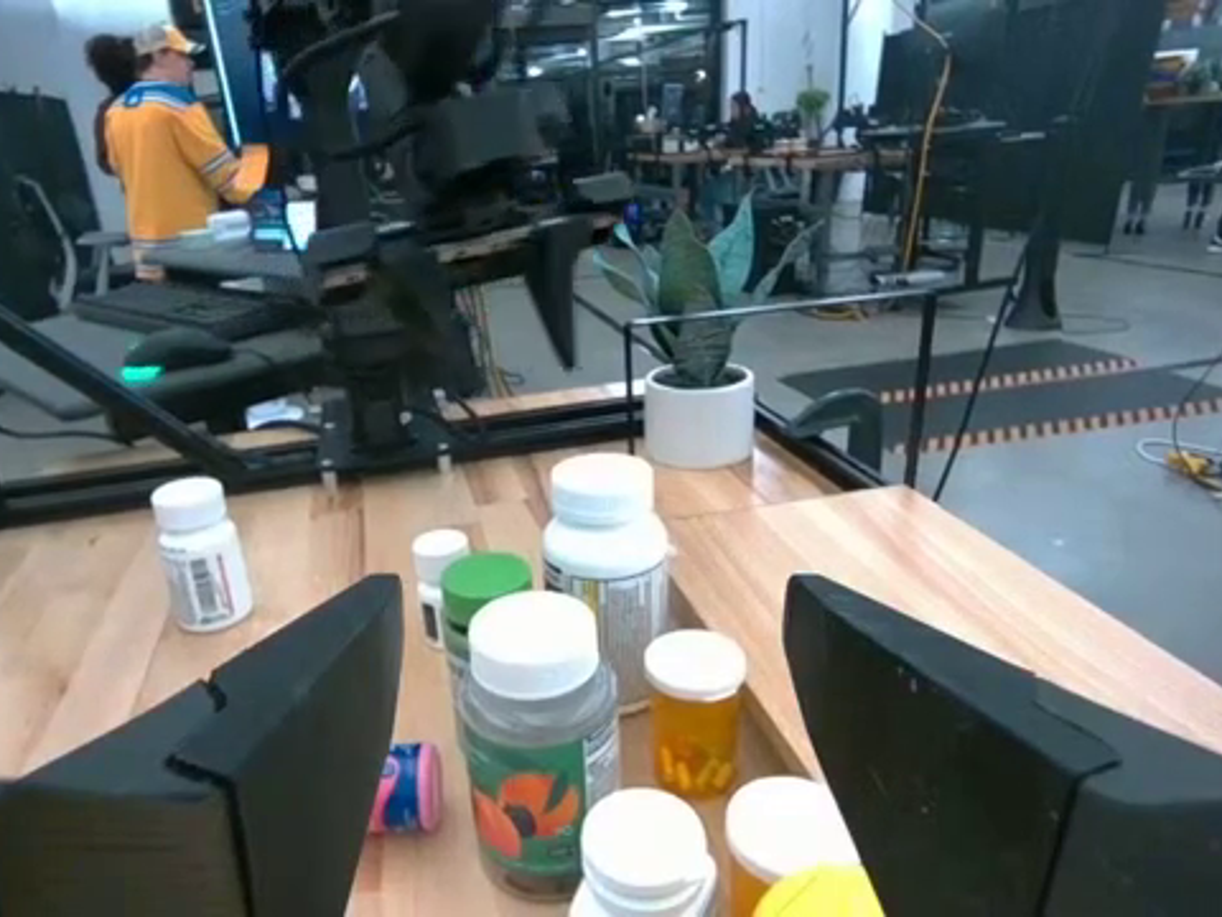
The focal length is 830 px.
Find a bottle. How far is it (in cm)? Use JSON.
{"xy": [202, 551], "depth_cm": 52.4}
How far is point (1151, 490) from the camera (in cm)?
231.0
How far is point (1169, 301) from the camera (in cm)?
394.0
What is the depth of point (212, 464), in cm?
74.8
